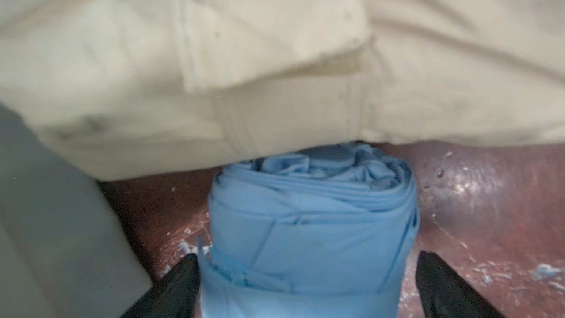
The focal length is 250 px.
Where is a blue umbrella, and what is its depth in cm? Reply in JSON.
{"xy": [314, 214], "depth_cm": 6.8}
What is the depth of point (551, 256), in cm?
10.5
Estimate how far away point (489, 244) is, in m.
0.11
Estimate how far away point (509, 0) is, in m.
0.04
